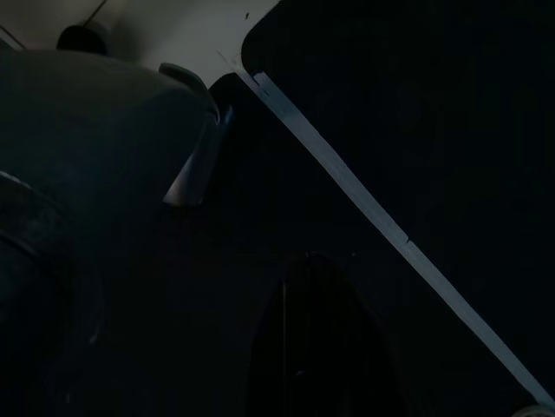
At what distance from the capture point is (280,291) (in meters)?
0.09

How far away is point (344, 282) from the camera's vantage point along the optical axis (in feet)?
0.29

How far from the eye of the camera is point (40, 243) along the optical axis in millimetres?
140

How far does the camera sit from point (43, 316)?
15.1 cm

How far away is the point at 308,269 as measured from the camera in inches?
3.60

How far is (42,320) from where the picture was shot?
0.15 m

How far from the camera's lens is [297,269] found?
0.09 metres

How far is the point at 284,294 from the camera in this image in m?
0.09

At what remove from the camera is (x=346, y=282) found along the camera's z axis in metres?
0.09
